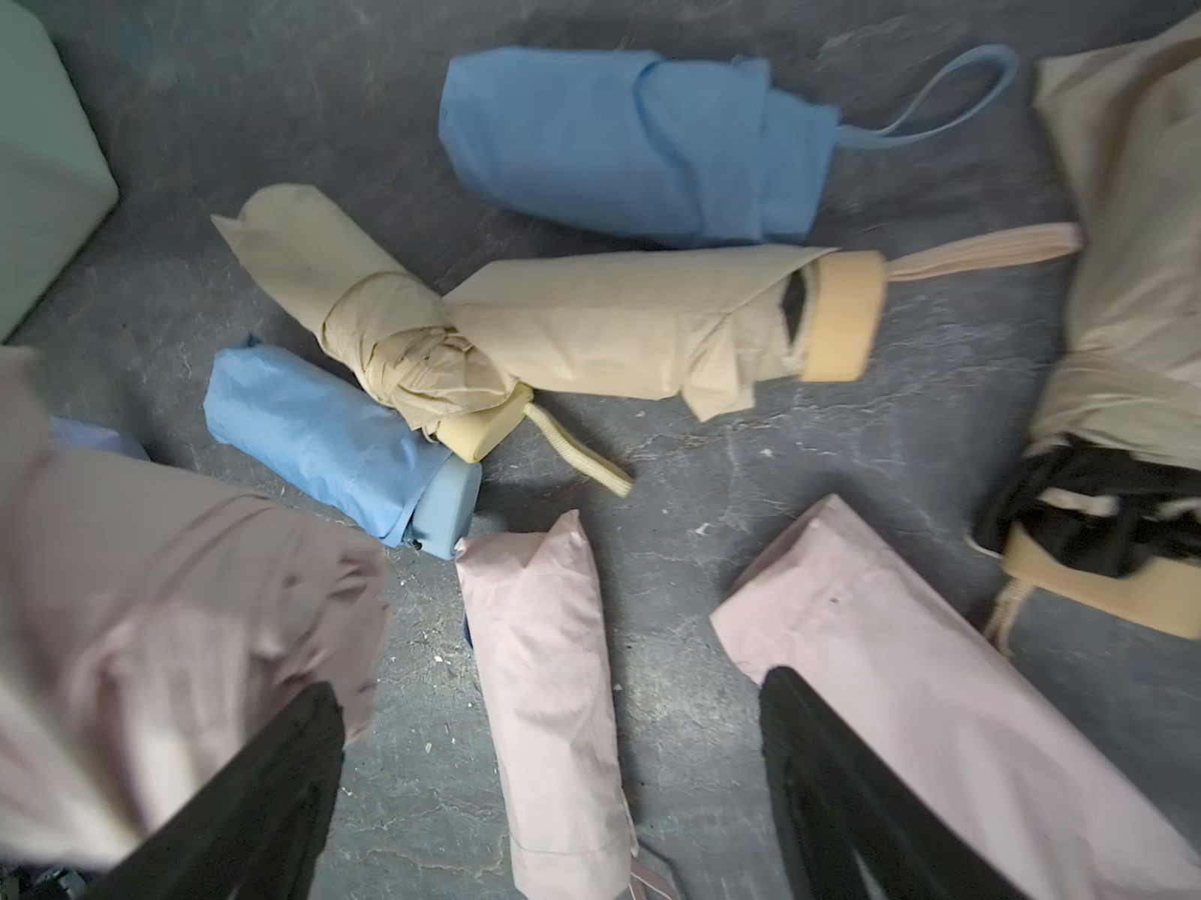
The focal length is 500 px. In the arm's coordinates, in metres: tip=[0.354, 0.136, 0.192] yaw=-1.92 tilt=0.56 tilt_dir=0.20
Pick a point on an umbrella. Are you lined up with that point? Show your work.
Umbrella: at (1125, 511)
Spot straight below the gripper: (649, 539)
Error right in the picture ~ 0.163 m
Error up in the picture ~ 0.029 m
Picture right, in the arm's axes = (cos(yaw), sin(yaw)) = (cos(-1.92), sin(-1.92)) = (-0.342, -0.940)
Picture up, in the arm's axes = (-sin(yaw), cos(yaw)) = (0.940, -0.342)
Move = error right * picture right + error up * picture up = 0.163 * (-0.342, -0.940) + 0.029 * (0.940, -0.342) = (-0.028, -0.163) m
Goal = tip + move = (0.354, 0.136) + (-0.028, -0.163) = (0.326, -0.027) m
Length of the move = sqrt((-0.028)**2 + (-0.163)**2) = 0.165 m
Lined up (within 0.02 m)? 0.165 >= 0.02, so no
